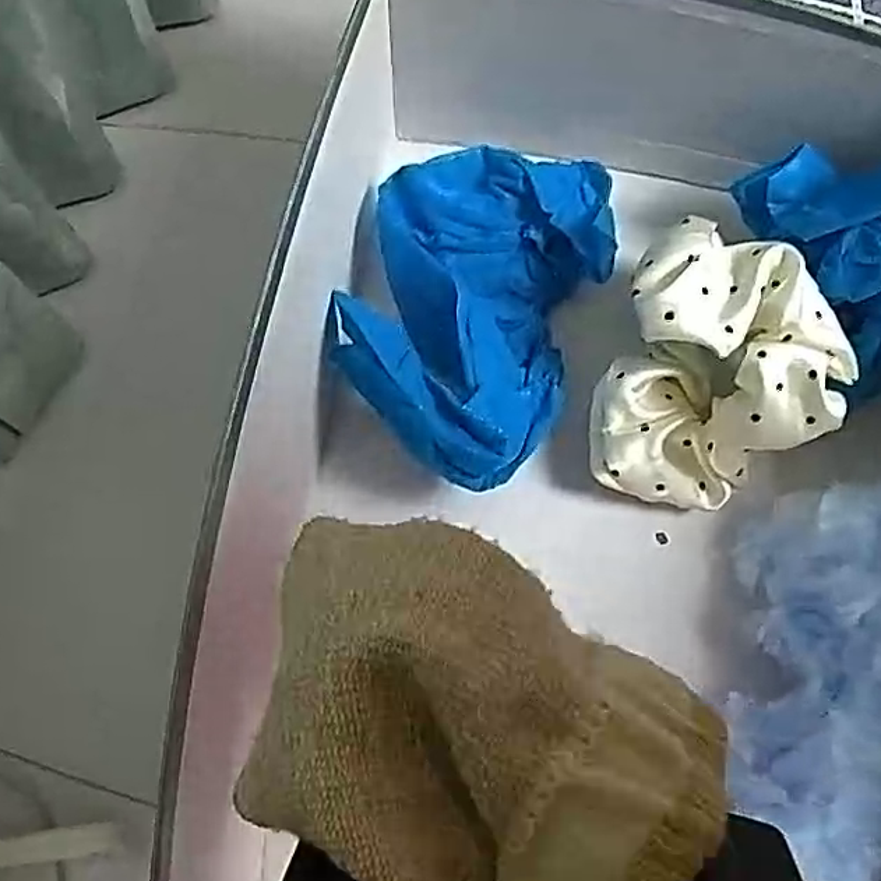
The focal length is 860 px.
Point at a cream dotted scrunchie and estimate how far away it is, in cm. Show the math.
Position in the image: (680, 419)
Edge pixels: (651, 350), (844, 415)
Apparent span = √((844 − 651)² + (415 − 350)²) = 204 px
Physical span ≈ 5.7 cm
Distance = focal length × physical span / apparent span = 860 × 5.7 / 204 = 24.0 cm
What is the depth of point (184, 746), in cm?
15.1
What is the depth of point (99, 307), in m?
0.827
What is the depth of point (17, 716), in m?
0.738
